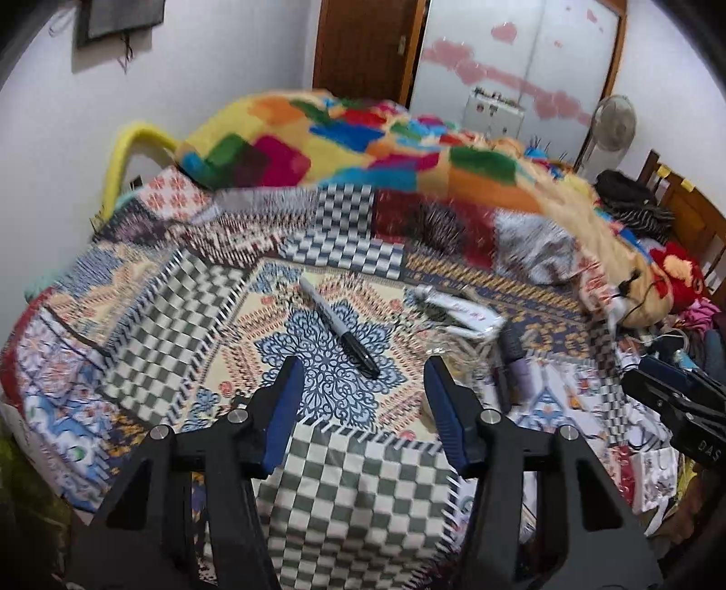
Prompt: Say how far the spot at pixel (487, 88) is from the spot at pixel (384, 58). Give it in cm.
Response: About 103.2 cm.

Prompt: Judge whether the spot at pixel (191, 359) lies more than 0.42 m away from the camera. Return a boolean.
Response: False

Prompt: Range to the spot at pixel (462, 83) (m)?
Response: About 1.437 m.

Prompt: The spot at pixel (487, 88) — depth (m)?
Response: About 1.416 m.

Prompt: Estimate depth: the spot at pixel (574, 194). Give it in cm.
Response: About 52.4 cm.

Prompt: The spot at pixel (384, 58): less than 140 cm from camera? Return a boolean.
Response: False

